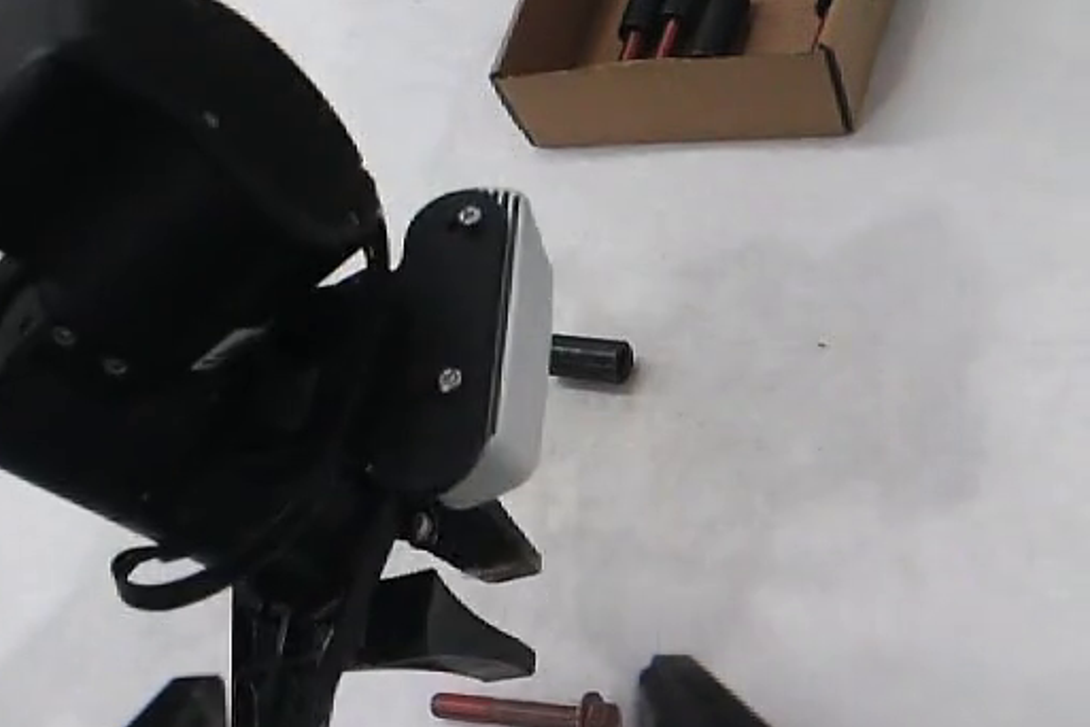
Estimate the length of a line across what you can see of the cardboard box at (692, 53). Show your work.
Actual size ≈ 15.7 cm
Edge pixels: (500, 53), (876, 53)
Apparent size = 876 - 500 = 376 px
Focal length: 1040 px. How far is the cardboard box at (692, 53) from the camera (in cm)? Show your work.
Depth = focal length × actual size / apparent size = 1040 × 15.7 / 376 = 43.4 cm
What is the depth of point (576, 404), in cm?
43.2
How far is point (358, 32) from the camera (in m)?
0.62
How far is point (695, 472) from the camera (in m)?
0.39
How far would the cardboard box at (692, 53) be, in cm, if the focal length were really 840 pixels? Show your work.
Depth = focal length × actual size / apparent size = 840 × 15.7 / 376 = 35.1 cm
